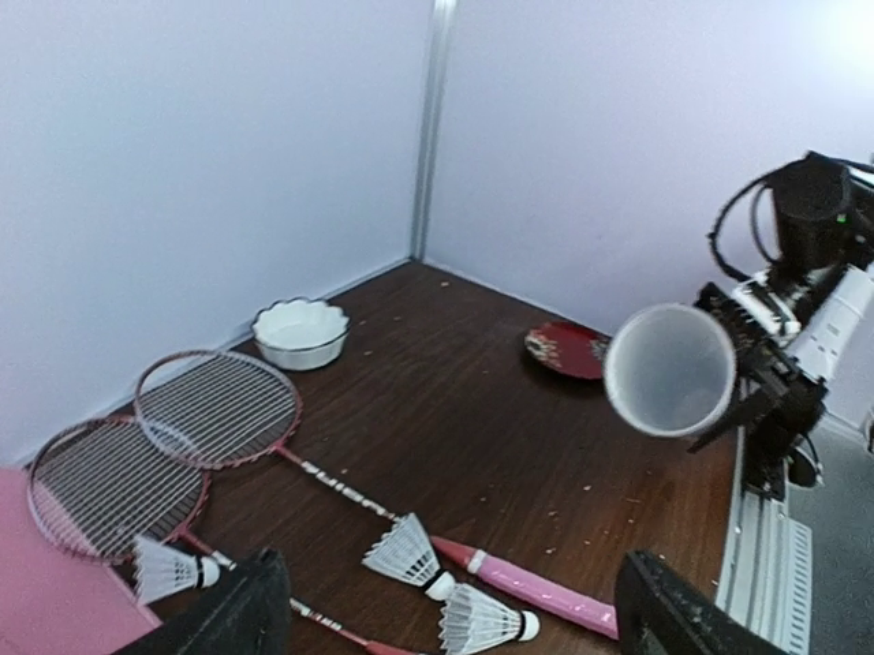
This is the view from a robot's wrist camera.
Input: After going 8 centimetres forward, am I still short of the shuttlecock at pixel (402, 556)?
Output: Yep.
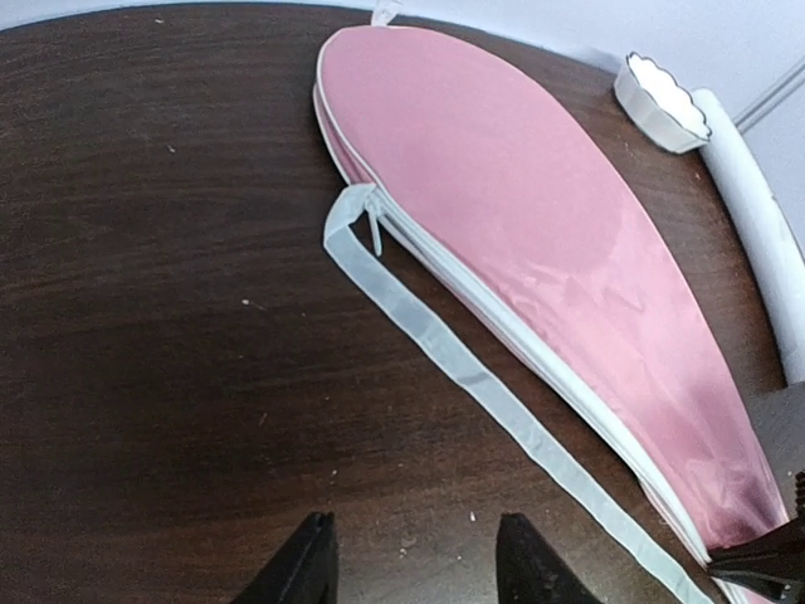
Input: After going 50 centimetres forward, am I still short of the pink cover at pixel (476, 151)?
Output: Nope.
